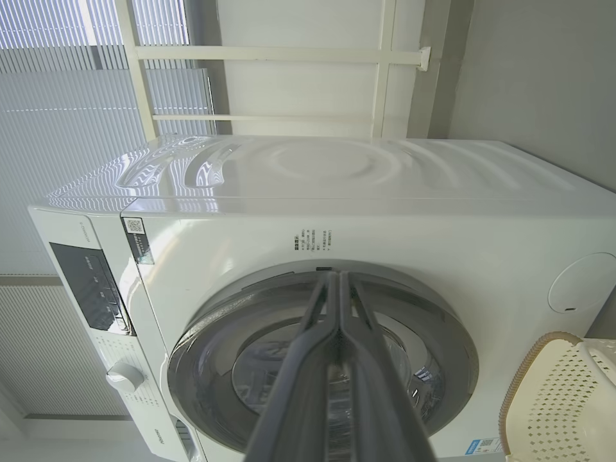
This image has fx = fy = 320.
1. How far does the camera sit from the spot at pixel (369, 63), in m? A rough figure will do.
0.92
2. Please report the distance between the lens and the spot at pixel (42, 37). Report lengths in m. A rough figure will do.
0.97
3. The spot at pixel (122, 71) closer than 2 metres to the lens?
yes
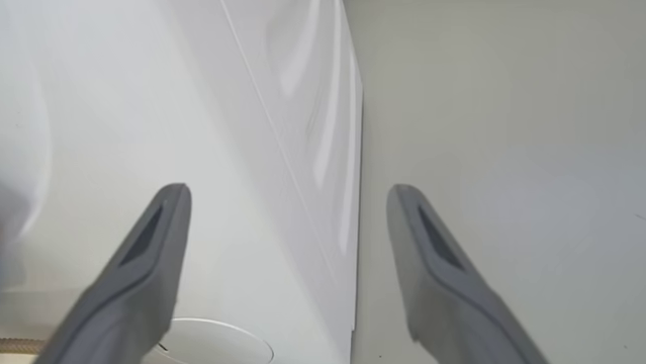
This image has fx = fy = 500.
4. How far does the camera sit from the spot at pixel (18, 265), in m? A rough figure will do.
0.34
5. Please report the distance between the lens and the spot at pixel (291, 84). Report lengths in m. A rough figure will do.
0.33
6. The spot at pixel (277, 348) closer than 0.2 metres to the lens?
no
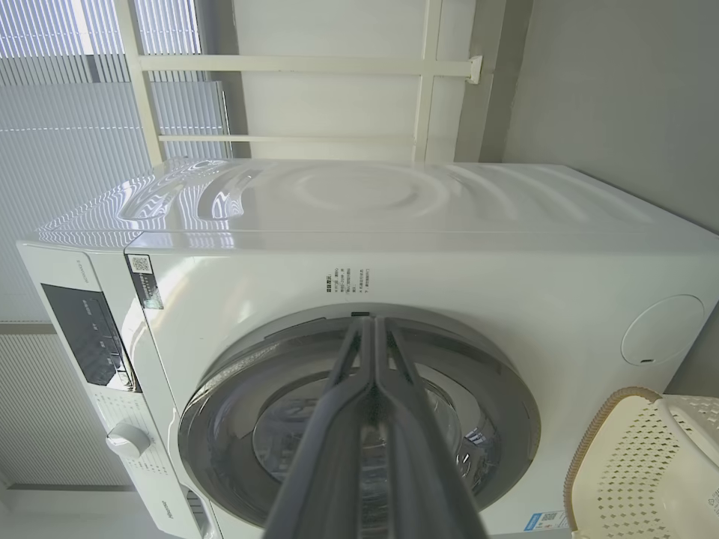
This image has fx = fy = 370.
7. How far does the camera sit from the spot at pixel (379, 108), in m? A rough figure will do.
0.97
8. Please report the distance between the lens and the spot at pixel (487, 61). Report lengths in m. A rough figure will do.
0.83
9. The spot at pixel (328, 60) closer than 0.6 metres to the lens?
no
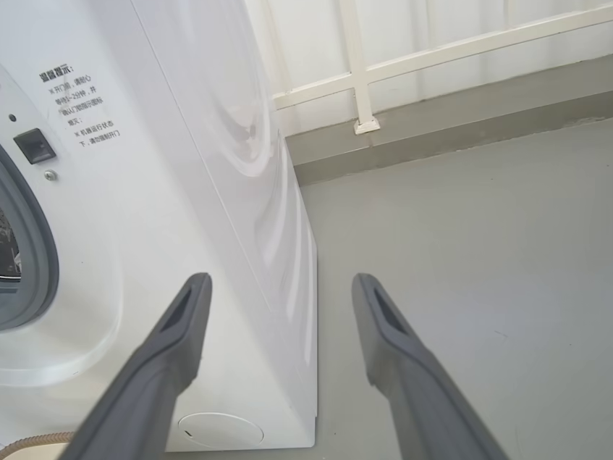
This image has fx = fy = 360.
10. How far does the camera sit from the spot at pixel (297, 61), in m? A rough figure will do.
0.87
11. Please report the distance between the lens and the spot at pixel (143, 127). Report lengths in m. A rough figure will do.
0.19
12. The spot at pixel (134, 324) closer than 0.6 metres to the lens?
yes
